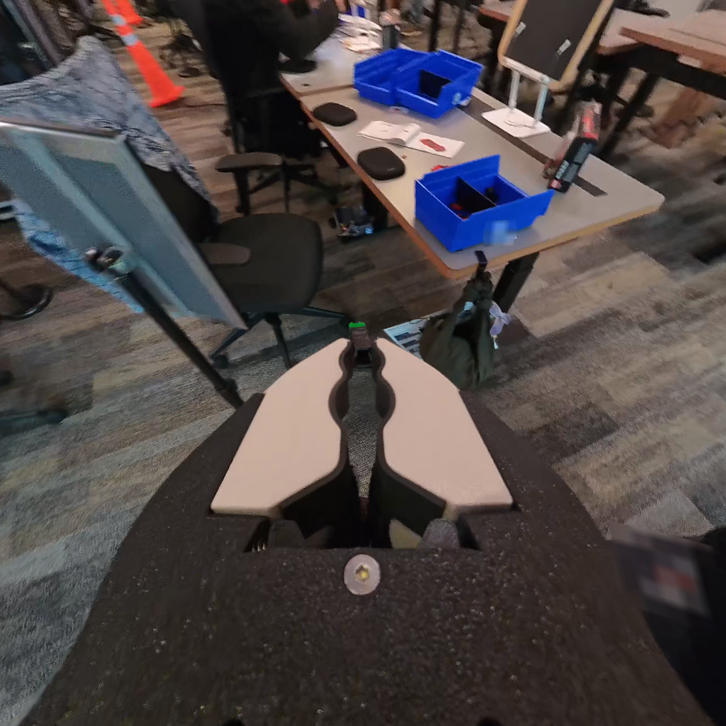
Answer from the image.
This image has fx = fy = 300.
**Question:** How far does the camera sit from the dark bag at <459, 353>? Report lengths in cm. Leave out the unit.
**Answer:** 93.2

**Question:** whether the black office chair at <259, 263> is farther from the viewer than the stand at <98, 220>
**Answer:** Yes

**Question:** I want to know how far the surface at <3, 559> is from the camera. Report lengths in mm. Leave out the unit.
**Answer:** 1029

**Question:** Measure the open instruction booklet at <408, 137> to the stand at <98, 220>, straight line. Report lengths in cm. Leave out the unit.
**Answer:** 106.6

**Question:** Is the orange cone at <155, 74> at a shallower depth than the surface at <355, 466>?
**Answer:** No

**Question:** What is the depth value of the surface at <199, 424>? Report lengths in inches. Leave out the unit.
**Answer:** 50.4

